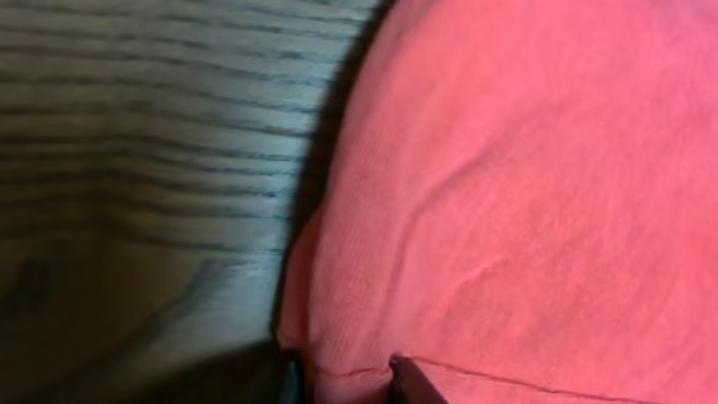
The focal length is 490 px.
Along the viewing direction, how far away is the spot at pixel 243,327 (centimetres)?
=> Roughly 9.7 cm
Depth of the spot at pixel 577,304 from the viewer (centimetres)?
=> Roughly 12.2 cm
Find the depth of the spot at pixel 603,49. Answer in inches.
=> Roughly 4.8 in
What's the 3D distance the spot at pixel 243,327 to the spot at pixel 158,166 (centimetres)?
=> Roughly 3.5 cm
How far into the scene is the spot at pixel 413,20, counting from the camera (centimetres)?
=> Roughly 10.5 cm
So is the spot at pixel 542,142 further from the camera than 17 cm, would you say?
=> No
